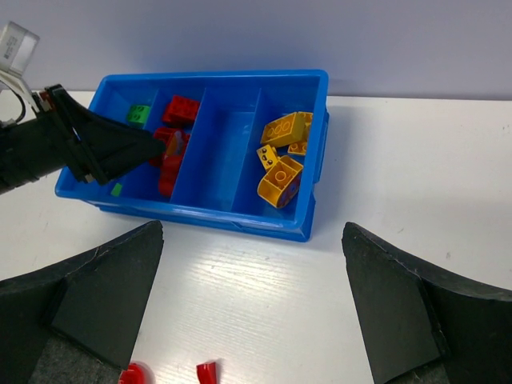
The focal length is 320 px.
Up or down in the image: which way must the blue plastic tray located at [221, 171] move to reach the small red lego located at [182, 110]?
up
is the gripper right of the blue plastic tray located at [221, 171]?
Yes.
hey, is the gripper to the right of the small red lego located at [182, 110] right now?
Yes.
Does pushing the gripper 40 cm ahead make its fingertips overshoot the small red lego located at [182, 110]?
Yes.
